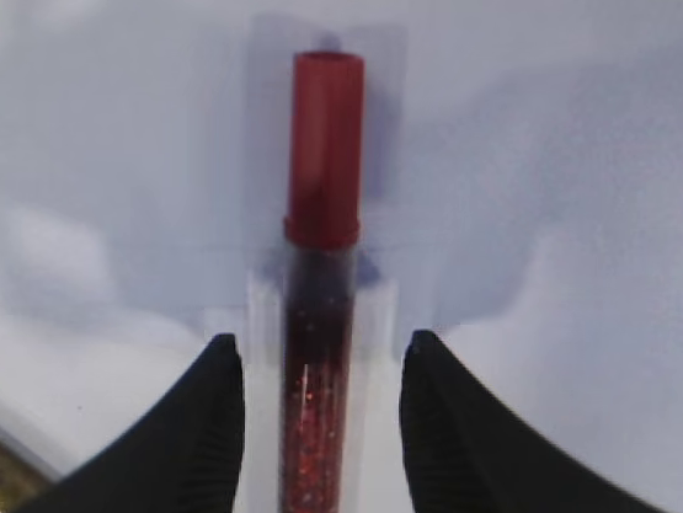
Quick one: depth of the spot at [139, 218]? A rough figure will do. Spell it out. twelve centimetres
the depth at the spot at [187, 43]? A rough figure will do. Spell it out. ten centimetres
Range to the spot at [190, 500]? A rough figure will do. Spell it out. eight centimetres
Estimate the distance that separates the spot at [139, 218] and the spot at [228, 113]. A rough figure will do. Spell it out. three centimetres
